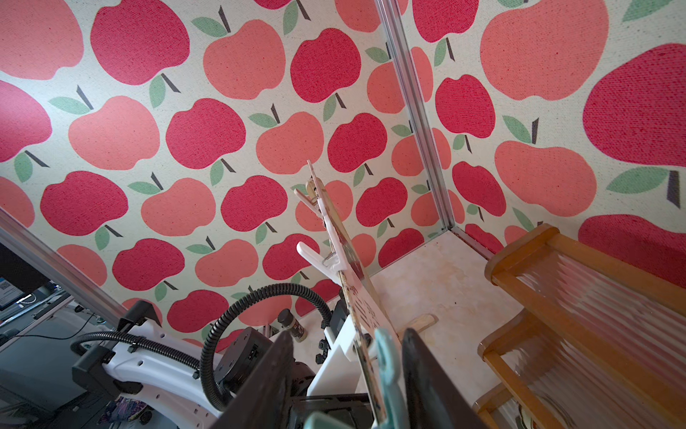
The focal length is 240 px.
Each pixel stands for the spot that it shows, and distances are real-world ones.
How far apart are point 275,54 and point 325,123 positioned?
0.621 feet

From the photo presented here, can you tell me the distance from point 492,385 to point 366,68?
71.9 centimetres

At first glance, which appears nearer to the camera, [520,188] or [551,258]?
[551,258]

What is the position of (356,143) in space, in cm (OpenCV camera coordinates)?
(4.1, -19.5, 69.7)

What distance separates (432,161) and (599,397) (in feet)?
1.91

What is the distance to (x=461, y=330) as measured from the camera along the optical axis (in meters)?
0.57

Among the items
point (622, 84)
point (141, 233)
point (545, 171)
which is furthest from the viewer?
point (141, 233)

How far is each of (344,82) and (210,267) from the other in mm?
640

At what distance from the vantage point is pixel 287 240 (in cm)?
76.5

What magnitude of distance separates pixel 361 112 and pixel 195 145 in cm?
44.1

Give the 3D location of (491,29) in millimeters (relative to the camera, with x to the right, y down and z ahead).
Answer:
(249, -289, 391)

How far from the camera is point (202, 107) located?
0.57 m

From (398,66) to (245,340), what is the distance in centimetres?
66.4

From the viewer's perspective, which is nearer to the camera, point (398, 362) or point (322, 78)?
point (398, 362)

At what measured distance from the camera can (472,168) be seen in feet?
2.01

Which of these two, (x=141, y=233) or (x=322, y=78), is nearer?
(x=322, y=78)

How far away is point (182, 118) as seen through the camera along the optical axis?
57.4 centimetres

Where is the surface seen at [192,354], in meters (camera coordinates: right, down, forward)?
(-0.215, 0.186, 0.351)

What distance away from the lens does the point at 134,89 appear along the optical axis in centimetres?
53.4

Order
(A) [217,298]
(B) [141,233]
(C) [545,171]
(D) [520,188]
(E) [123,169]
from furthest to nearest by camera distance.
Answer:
(A) [217,298] → (B) [141,233] → (E) [123,169] → (D) [520,188] → (C) [545,171]

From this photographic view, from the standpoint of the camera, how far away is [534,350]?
0.35 meters

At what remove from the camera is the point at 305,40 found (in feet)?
1.86

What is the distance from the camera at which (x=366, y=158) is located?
0.72 meters
